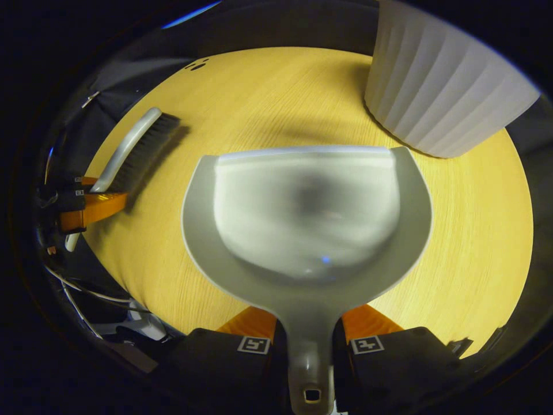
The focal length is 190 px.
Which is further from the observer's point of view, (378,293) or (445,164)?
(445,164)

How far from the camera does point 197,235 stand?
0.14 m

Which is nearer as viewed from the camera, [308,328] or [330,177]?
[308,328]

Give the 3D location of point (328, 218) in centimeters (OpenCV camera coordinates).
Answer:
(4.4, 1.1, 15.3)

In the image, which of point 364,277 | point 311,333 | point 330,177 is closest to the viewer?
point 311,333

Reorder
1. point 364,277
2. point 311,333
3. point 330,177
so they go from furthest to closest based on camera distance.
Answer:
1. point 330,177
2. point 364,277
3. point 311,333

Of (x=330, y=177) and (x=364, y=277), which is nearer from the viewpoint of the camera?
(x=364, y=277)

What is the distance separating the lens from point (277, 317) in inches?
3.82

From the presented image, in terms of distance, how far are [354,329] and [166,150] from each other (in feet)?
1.00

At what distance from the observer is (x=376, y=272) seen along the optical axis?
0.12 metres

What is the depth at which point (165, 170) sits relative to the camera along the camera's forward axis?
8.35 inches

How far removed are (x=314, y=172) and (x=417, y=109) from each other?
128mm

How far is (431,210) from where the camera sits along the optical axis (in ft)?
0.33

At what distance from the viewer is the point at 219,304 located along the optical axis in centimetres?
16.0

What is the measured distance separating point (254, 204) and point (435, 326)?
0.857 feet

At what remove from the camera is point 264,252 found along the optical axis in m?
0.16

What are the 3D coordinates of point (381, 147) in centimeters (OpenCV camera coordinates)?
(10.1, -6.8, 15.1)

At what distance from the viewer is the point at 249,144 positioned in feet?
0.66

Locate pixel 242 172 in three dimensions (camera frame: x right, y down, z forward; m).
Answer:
(-0.034, -0.039, 0.178)

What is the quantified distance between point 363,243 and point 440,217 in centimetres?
10.5

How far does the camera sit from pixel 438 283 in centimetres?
12.1

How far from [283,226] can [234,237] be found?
0.05 metres

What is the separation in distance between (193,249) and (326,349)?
0.12 meters
